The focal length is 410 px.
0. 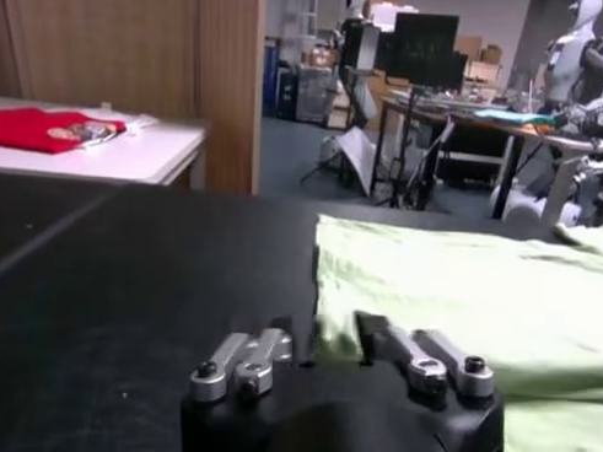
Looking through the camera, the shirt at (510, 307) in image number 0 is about 35 centimeters away.
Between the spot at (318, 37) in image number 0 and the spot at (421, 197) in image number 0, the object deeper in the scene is the spot at (318, 37) in image number 0.
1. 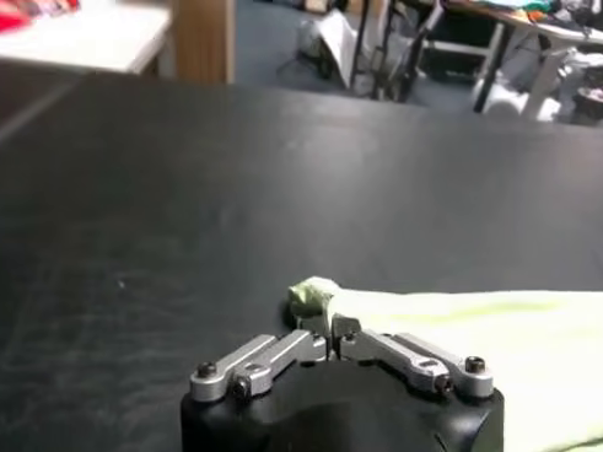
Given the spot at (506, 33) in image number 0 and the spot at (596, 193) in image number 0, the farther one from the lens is the spot at (506, 33) in image number 0.
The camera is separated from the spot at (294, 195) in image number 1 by 34 centimeters.
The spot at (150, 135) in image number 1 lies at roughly 38 centimeters from the camera.
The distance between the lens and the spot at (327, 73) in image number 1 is 331 centimeters.
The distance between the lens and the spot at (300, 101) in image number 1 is 50 centimeters.
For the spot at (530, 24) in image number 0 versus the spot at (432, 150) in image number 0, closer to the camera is the spot at (432, 150) in image number 0.
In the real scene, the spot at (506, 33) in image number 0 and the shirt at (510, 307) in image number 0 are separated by 805 centimeters, point to point.
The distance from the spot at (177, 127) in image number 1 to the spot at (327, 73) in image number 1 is 314 centimeters.
